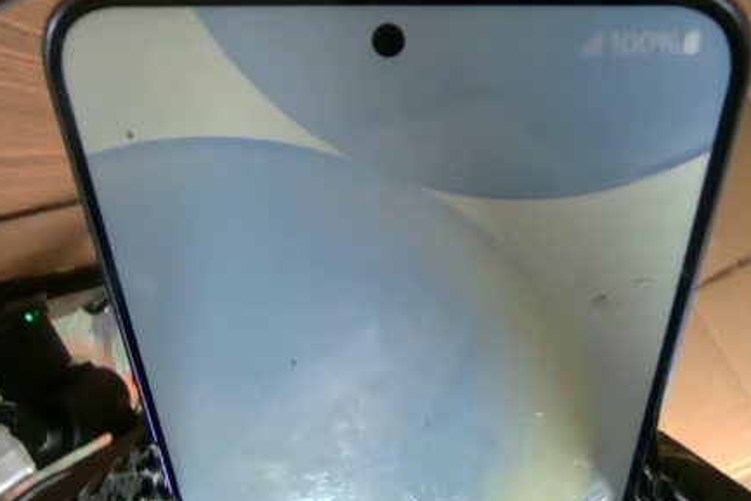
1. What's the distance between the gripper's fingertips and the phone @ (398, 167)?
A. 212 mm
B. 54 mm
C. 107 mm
B
